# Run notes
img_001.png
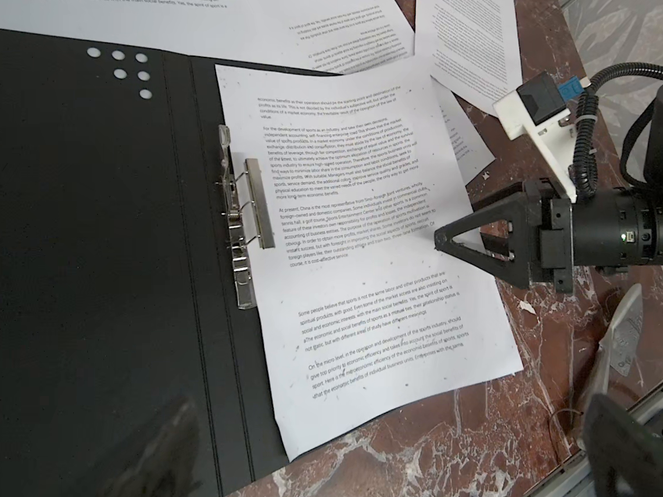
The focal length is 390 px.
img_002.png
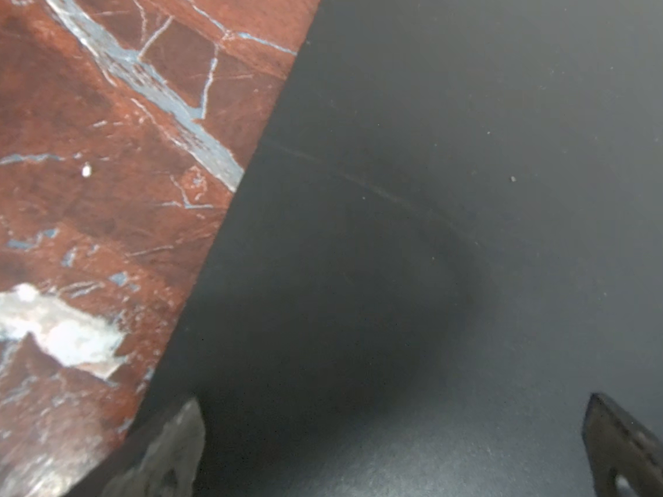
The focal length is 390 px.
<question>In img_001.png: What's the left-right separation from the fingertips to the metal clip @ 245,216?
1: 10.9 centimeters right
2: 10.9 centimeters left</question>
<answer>2: 10.9 centimeters left</answer>
